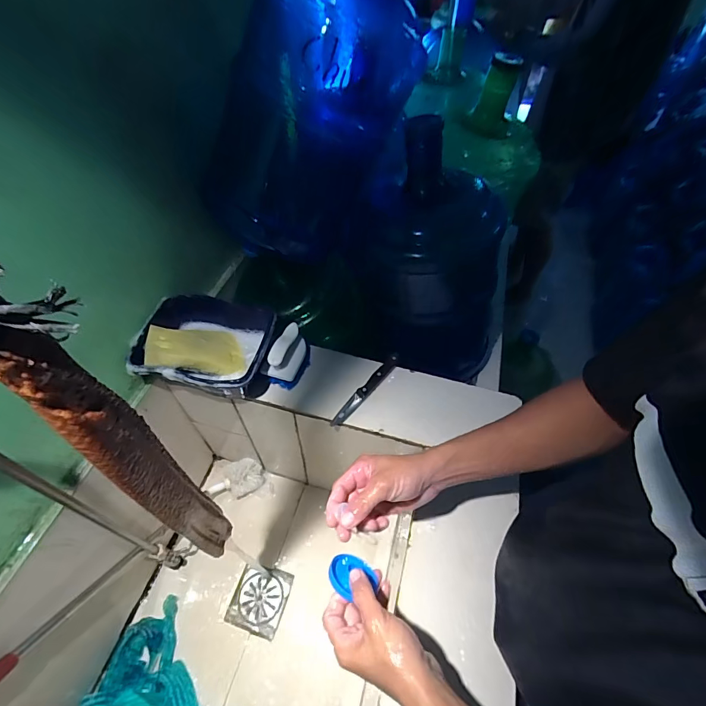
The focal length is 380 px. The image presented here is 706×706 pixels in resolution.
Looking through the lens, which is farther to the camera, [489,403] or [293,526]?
[293,526]

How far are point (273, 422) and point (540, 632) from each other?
66.4cm

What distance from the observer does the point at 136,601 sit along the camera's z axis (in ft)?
2.50

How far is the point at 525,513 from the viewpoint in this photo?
48.4 centimetres

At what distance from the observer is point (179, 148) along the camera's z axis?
0.79 metres

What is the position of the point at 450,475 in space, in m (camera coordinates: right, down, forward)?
(0.111, 0.139, 0.436)

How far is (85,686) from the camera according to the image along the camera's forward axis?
66.4 cm

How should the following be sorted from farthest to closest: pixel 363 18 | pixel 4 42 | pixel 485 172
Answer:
pixel 485 172 > pixel 363 18 > pixel 4 42

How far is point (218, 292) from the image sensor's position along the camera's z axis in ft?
2.62

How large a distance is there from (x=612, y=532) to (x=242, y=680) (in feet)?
2.49

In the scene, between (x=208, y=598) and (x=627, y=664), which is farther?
(x=208, y=598)

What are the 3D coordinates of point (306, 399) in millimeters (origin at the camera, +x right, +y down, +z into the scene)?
(-78, 78, 639)

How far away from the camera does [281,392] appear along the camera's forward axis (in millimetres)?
648

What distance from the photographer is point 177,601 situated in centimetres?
76.8

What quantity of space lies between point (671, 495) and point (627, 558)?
0.185 feet

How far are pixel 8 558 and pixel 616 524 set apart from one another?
2.186 feet

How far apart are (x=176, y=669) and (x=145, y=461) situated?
640 millimetres

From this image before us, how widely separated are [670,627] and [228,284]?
2.654ft

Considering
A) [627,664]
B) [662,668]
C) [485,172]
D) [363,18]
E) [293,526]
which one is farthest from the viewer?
[293,526]

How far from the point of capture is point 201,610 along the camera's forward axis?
2.505ft

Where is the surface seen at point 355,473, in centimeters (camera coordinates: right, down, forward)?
(0.3, 14.0, 44.7)

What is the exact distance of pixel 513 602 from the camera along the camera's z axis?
38.2cm

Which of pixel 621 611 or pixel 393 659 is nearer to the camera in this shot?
pixel 621 611
